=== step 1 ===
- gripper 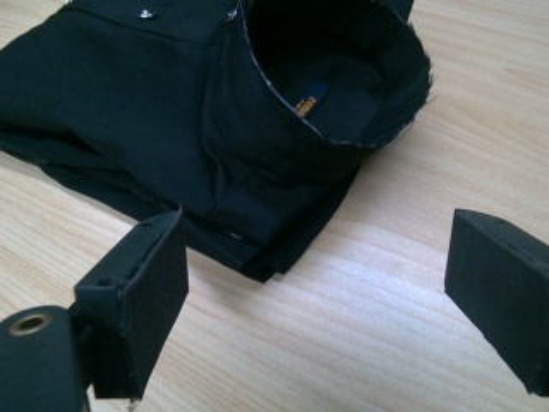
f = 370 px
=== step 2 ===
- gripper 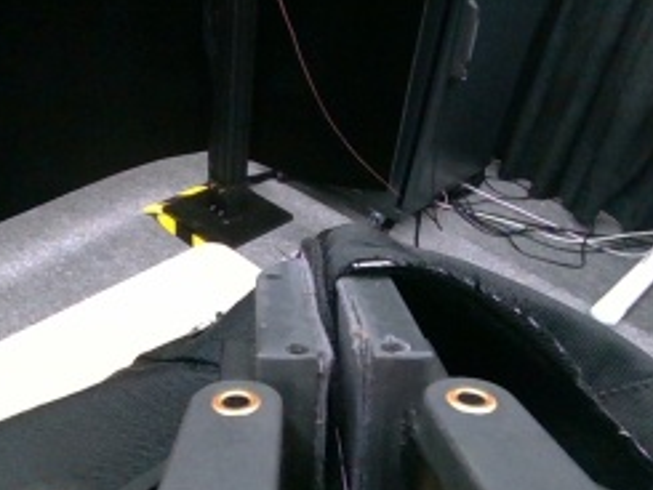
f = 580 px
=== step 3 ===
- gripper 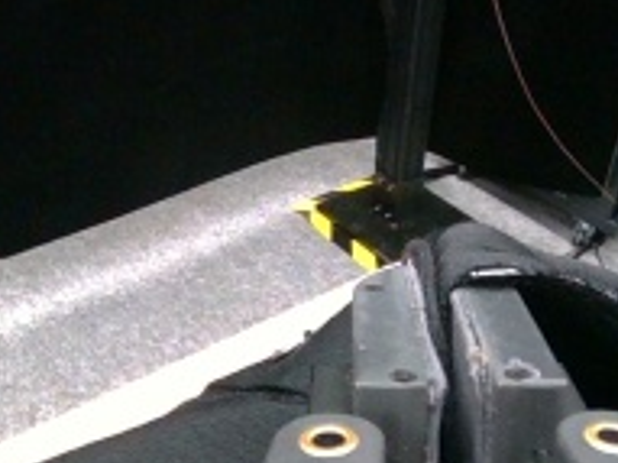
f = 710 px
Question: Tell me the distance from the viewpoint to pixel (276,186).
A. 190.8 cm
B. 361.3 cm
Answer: A

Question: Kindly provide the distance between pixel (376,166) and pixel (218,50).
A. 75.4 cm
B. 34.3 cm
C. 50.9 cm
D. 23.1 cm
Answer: C

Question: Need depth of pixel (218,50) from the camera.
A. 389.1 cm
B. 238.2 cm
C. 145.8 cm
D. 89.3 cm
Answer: C

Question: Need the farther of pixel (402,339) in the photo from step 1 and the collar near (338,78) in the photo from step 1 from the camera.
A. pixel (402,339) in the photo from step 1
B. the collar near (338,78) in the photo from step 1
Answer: B

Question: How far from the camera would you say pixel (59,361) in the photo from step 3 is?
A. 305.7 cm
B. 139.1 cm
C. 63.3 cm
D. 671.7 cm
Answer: B

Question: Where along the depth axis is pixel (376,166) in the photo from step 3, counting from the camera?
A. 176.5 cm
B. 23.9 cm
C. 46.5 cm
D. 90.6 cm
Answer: A

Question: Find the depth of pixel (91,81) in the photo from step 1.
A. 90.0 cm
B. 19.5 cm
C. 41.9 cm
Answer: B

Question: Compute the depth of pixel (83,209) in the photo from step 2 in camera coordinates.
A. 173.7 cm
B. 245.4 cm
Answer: A

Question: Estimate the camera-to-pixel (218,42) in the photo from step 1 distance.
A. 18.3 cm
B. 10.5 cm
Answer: A

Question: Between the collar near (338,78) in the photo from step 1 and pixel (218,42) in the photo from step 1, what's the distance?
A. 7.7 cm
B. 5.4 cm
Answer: A

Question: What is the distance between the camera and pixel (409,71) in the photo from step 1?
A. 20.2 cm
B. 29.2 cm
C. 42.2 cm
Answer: A

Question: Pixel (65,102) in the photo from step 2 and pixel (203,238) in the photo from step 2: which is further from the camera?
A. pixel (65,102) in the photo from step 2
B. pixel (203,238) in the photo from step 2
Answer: B

